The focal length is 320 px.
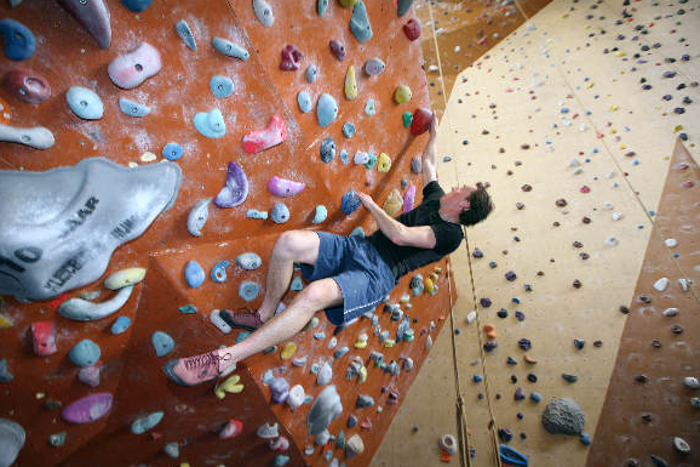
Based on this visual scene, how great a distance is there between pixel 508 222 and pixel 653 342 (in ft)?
4.20

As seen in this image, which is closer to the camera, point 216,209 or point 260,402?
point 216,209

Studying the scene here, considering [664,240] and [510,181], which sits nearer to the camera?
[664,240]

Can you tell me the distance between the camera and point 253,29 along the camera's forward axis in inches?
46.7

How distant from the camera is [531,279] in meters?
2.66

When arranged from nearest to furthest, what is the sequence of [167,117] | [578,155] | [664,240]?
1. [167,117]
2. [664,240]
3. [578,155]

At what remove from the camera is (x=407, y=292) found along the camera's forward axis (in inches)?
92.8

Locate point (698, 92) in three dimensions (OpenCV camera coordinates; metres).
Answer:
(2.96, -1.19, 2.73)

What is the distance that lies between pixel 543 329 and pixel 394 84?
2.12 meters

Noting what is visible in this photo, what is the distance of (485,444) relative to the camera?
2253 mm

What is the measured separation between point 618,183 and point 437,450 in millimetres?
2587

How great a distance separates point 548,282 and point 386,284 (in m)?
1.72

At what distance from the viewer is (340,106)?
63.6 inches

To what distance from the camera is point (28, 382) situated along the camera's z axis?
1.03 meters

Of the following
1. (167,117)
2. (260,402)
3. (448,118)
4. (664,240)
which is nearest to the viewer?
(167,117)

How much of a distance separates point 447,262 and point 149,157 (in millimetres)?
2236

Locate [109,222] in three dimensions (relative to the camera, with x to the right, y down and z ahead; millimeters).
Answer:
(-786, -36, 1029)

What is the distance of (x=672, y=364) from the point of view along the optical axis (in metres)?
2.13

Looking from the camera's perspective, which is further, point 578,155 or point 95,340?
point 578,155

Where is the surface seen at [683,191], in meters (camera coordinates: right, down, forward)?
(2.56, -0.33, 2.48)

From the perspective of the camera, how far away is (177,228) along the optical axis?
1207mm

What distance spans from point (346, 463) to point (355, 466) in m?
0.10

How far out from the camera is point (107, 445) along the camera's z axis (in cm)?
127
